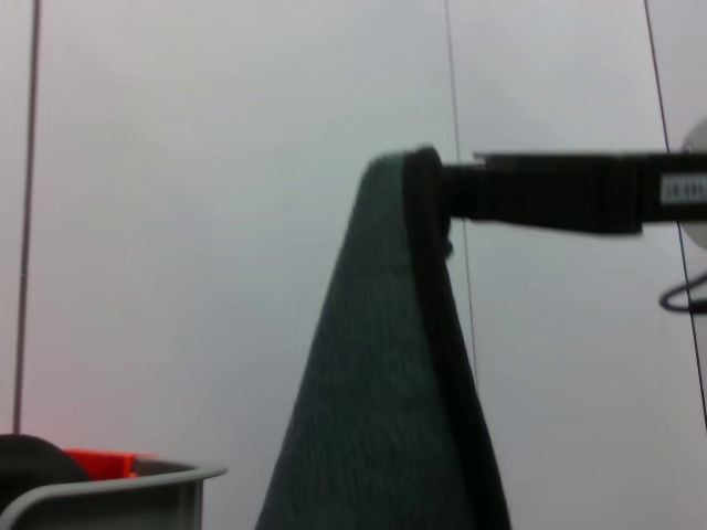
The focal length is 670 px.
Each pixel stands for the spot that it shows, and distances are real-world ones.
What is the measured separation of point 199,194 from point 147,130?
0.05 m

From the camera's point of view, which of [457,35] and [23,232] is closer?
[23,232]

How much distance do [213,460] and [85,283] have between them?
14.3 cm

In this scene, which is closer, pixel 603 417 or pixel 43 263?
pixel 43 263

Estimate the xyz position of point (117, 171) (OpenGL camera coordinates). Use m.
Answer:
(-0.150, 0.063, -0.443)

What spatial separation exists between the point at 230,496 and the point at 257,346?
10.1cm

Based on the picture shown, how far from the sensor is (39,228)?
0.41m

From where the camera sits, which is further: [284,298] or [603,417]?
[603,417]

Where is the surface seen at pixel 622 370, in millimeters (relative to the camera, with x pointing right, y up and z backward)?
(291, -108, -716)

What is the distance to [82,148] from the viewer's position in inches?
17.08

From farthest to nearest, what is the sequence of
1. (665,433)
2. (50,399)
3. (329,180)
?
(665,433) > (329,180) > (50,399)

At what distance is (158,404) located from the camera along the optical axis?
0.43 m

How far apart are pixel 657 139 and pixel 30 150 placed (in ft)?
2.28

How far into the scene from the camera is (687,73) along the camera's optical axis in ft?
2.77

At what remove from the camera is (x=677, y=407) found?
2.491ft

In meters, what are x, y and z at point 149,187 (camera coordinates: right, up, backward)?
(-0.132, 0.054, -0.453)

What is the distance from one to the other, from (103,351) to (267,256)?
132 mm

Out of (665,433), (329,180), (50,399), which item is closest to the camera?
(50,399)

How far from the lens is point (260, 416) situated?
0.47 m

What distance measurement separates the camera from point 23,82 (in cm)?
42.3

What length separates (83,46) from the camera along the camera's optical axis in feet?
1.46

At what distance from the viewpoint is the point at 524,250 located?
0.66 m

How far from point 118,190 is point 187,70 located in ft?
0.34
